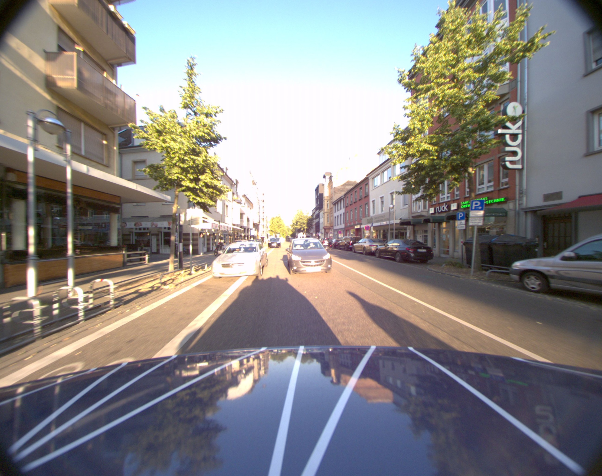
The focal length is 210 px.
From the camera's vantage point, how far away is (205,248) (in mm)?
23202

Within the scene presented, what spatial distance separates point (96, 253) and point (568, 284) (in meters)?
16.1

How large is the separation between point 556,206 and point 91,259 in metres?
19.9

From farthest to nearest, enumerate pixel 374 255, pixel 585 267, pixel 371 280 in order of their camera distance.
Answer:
pixel 374 255
pixel 371 280
pixel 585 267

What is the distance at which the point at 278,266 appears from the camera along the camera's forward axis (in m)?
11.7

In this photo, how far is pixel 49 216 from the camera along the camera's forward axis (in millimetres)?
11351

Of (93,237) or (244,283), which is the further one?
(93,237)

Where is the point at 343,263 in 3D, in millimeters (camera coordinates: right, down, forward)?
(2505, 1384, 12803)

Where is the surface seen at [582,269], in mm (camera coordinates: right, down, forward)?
(6375, 657, 4809)

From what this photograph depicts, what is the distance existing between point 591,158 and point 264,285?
42.6ft

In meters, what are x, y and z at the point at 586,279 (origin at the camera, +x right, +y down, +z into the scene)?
(6.38, 0.87, 4.74)

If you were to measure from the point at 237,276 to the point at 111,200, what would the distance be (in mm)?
8018

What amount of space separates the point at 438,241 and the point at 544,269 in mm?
10884

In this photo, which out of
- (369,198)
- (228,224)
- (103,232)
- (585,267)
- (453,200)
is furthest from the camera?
(228,224)

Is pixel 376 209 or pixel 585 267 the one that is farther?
pixel 376 209

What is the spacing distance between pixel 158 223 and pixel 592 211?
82.0ft

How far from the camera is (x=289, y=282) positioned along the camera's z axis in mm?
7706

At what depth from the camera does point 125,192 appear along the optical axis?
932cm

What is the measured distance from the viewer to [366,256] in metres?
18.1

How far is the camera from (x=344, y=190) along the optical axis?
49.7m

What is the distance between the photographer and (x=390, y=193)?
2308 centimetres

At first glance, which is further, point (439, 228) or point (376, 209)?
point (376, 209)

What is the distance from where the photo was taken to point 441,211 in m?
15.0
